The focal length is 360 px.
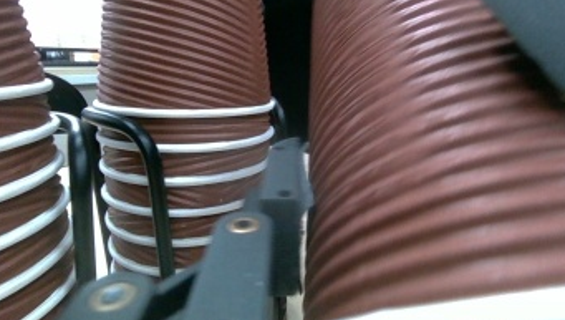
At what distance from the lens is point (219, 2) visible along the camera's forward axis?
153mm

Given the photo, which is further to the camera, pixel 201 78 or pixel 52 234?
pixel 201 78

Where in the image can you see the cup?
(469,178)

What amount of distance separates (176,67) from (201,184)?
0.167 ft

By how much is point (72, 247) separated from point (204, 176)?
0.184 ft

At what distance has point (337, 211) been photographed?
2.96 inches

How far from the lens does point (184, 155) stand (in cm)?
15.4

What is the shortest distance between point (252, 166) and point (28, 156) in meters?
0.088

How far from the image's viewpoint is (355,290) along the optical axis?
6.4cm

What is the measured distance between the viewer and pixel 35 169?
0.385 ft

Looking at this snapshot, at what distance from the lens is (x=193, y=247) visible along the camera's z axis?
164 mm

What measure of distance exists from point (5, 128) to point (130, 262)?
8.7cm

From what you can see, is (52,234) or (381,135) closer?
(381,135)

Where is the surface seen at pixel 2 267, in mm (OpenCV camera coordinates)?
(-82, 32, 108)

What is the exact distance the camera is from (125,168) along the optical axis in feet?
0.519

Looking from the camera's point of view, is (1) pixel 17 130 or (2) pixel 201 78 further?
(2) pixel 201 78

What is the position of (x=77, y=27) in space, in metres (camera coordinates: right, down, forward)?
(-0.982, -0.635, 1.710)

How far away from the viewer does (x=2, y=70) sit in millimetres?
105
